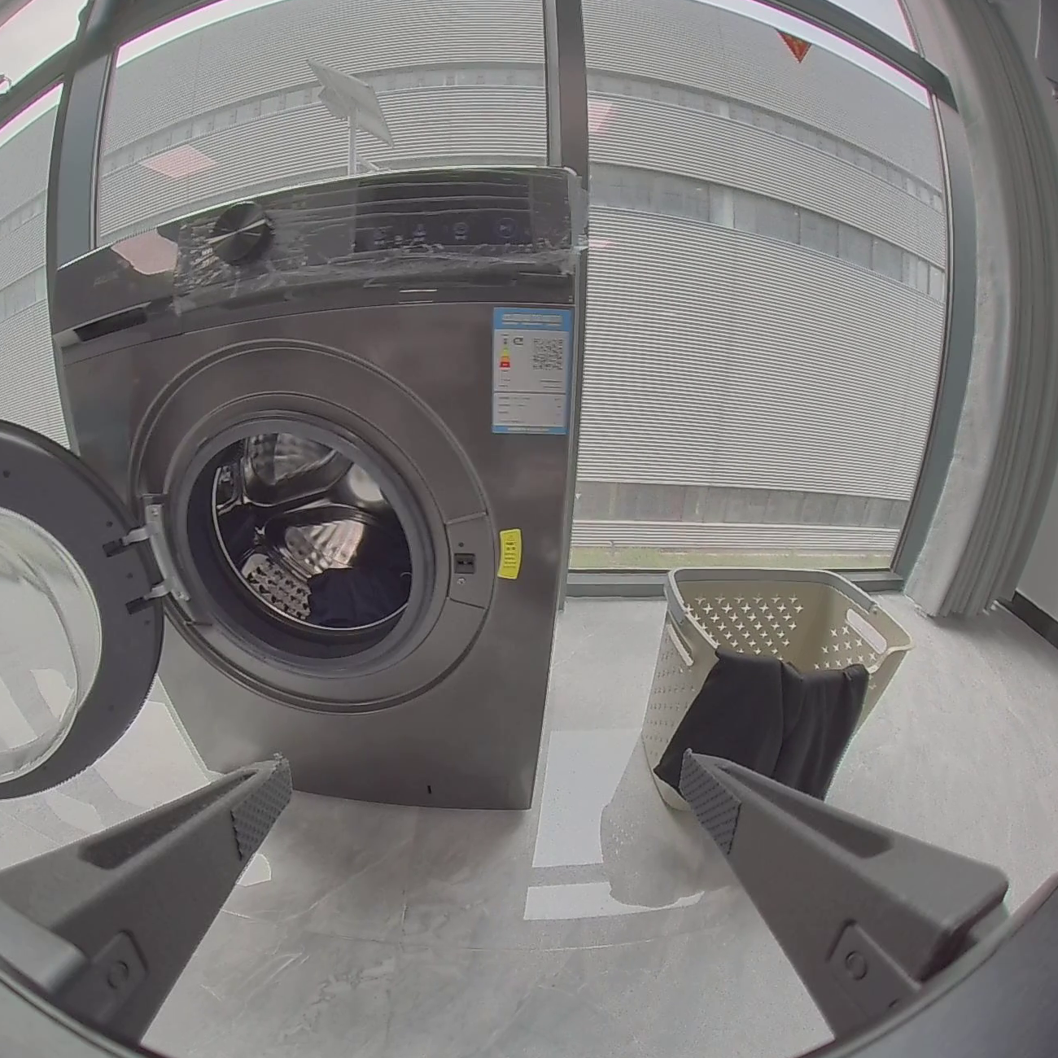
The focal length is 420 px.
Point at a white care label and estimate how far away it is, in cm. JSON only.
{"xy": [529, 338], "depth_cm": 33.5}
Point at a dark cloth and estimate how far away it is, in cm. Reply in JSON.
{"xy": [762, 715], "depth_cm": 44.0}
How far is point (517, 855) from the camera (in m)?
0.56
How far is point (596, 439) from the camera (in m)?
1.15
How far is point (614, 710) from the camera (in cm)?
84.3
